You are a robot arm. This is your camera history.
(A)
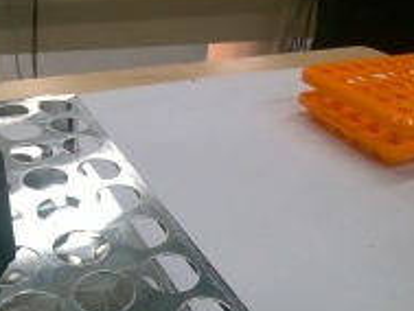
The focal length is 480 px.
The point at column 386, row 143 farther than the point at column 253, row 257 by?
Just about 10.9 centimeters.
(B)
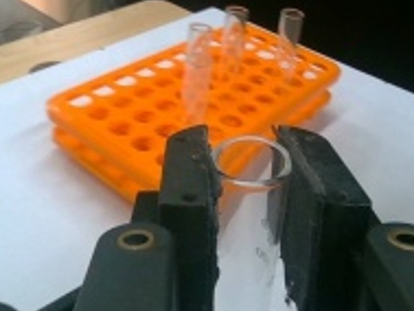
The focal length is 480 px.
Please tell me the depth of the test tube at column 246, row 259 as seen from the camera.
That's 9.2 centimeters.
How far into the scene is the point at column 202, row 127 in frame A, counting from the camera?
Its depth is about 42.6 centimeters.
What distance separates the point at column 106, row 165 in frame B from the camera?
I'd estimate 33.2 centimeters.
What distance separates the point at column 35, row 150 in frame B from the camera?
It's about 36.7 centimeters away.
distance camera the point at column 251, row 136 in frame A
It's about 41.9 centimeters away.
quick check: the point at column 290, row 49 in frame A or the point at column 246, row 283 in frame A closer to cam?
The point at column 246, row 283 in frame A sits closer.
